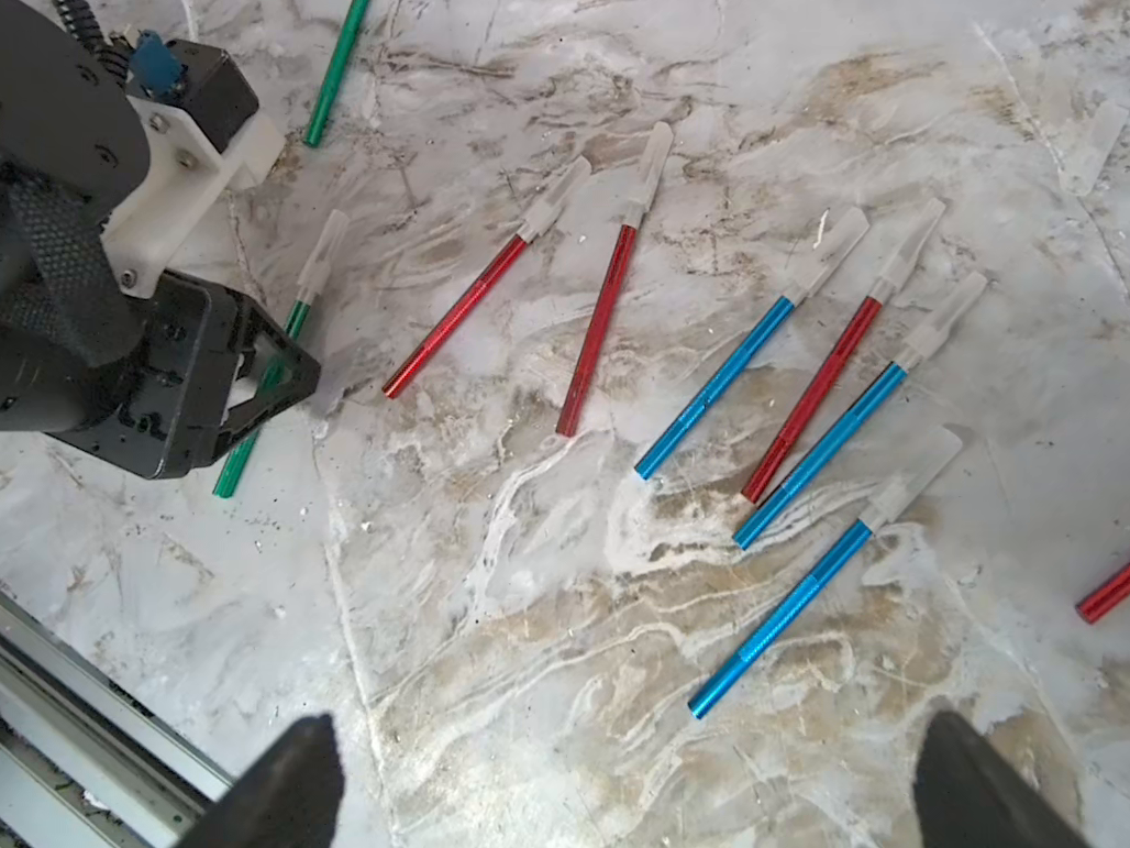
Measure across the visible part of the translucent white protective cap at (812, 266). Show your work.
Physical size ≈ 4.7 cm
Edge pixels: (787, 298), (858, 209)
Size in the image = √((858 − 787)² + (298 − 209)²) = 114 px
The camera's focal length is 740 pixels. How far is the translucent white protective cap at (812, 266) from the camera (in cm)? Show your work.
Depth = focal length × physical size / size in the image = 740 × 4.7 / 114 = 30.5 cm
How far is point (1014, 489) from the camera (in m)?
0.285
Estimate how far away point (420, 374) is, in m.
0.352
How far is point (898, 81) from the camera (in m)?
0.343
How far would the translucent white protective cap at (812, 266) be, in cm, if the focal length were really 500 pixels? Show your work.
Depth = focal length × physical size / size in the image = 500 × 4.7 / 114 = 20.6 cm
